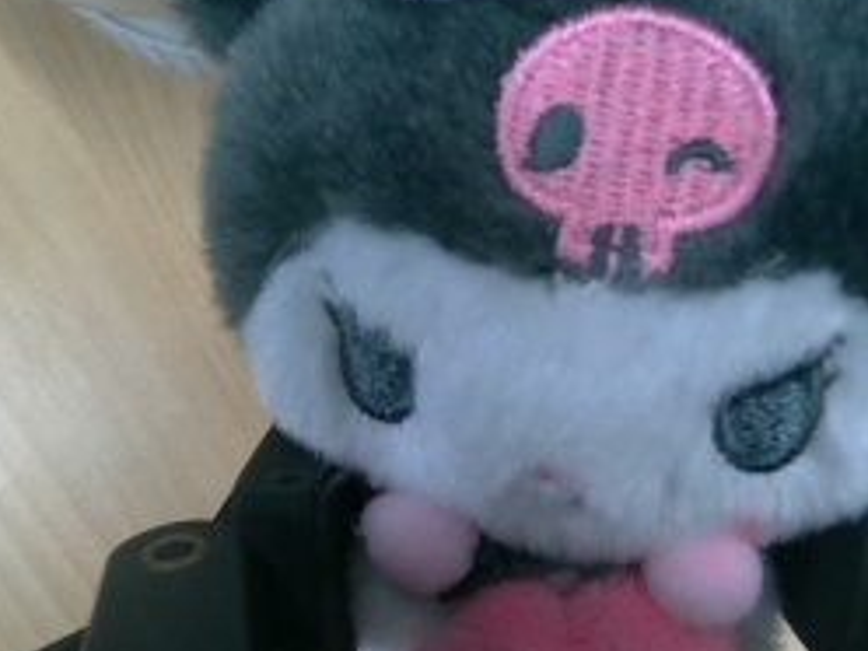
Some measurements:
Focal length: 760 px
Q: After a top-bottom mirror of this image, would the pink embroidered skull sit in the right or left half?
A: Right
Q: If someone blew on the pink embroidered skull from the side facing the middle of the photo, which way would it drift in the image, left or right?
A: Right
